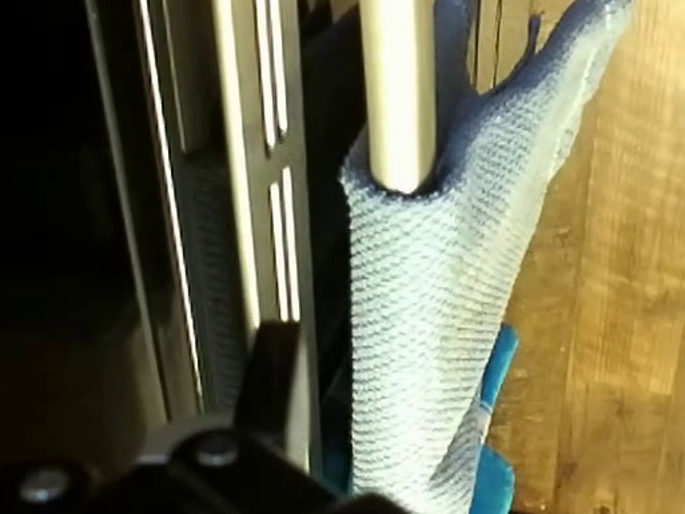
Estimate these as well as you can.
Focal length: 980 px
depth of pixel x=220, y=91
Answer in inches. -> Approximately 13.6 inches.
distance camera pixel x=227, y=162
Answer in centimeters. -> Approximately 36.1 centimeters.
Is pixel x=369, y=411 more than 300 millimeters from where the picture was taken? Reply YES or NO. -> YES.
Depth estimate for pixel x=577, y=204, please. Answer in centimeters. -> Approximately 132.1 centimeters.
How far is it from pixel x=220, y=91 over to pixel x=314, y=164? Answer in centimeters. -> Approximately 11.0 centimeters.
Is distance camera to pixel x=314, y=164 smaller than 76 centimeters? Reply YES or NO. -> YES.
